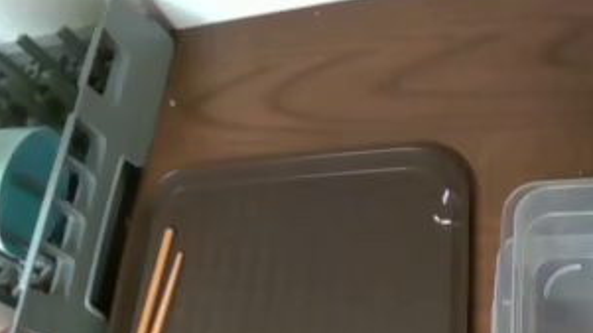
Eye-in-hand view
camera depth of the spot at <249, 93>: 62.3 cm
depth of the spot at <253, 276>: 52.2 cm
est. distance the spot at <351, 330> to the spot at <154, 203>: 23.0 cm
